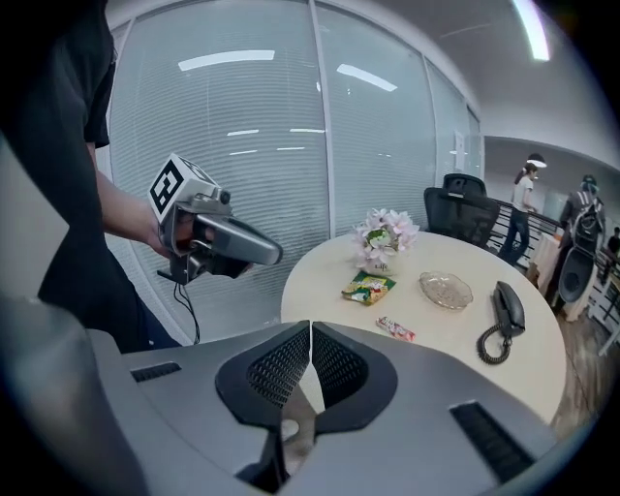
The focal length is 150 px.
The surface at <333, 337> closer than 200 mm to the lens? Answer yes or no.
yes
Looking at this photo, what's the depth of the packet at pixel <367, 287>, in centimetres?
33.8 cm
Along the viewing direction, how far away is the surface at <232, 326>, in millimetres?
811 mm
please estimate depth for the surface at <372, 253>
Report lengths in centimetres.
35.1 cm
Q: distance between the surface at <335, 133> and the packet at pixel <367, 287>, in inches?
28.9 in
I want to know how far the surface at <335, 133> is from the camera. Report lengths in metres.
0.620 m
